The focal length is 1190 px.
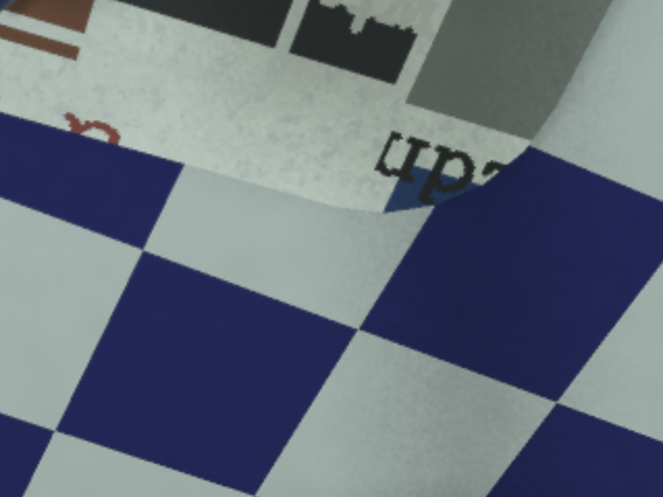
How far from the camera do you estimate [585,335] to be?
0.152m

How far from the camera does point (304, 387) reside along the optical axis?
5.90 inches

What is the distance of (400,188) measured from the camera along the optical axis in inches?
5.38

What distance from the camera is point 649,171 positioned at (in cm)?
14.3

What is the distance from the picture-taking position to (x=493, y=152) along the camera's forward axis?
136 mm

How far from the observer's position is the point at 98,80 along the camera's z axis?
125 mm

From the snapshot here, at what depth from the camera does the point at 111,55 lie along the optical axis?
4.87 inches

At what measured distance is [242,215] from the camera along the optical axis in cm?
13.7
